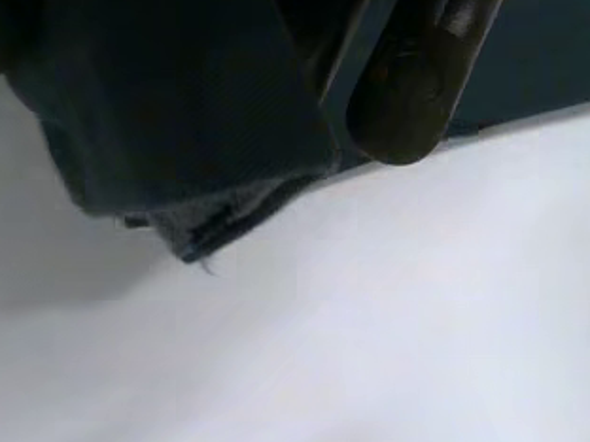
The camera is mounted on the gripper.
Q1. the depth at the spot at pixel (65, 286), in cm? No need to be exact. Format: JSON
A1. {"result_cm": 18}

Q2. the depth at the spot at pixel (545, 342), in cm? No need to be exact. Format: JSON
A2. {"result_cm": 31}

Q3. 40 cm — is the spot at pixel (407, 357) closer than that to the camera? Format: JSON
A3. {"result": true}

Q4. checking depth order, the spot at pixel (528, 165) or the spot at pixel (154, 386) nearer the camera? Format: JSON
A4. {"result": "spot at pixel (154, 386)"}

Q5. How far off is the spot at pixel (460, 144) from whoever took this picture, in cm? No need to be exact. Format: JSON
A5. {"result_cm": 30}

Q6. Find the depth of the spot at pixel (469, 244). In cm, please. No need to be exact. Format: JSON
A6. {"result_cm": 29}

